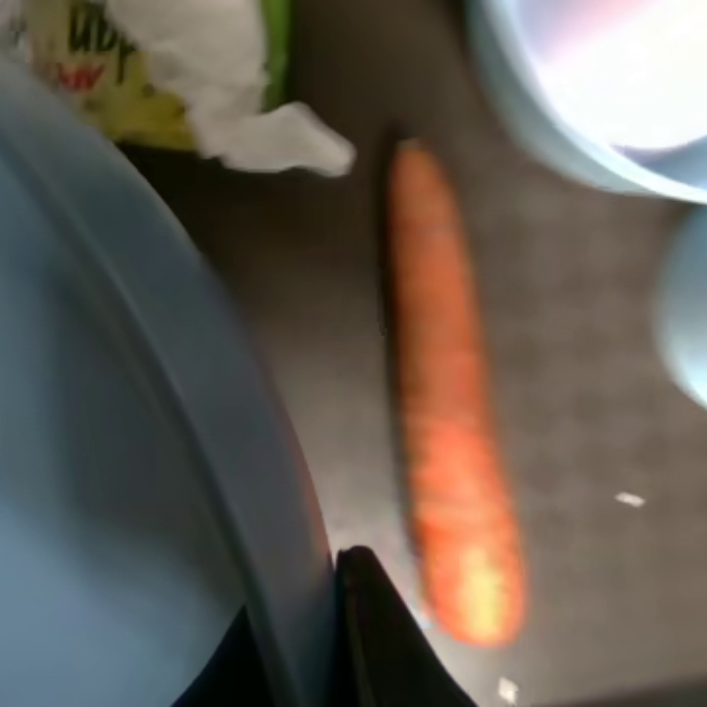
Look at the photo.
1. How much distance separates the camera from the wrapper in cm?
16.1 cm
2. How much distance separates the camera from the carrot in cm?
16.1 cm
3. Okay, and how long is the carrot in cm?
13.9 cm
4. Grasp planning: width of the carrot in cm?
2.5 cm
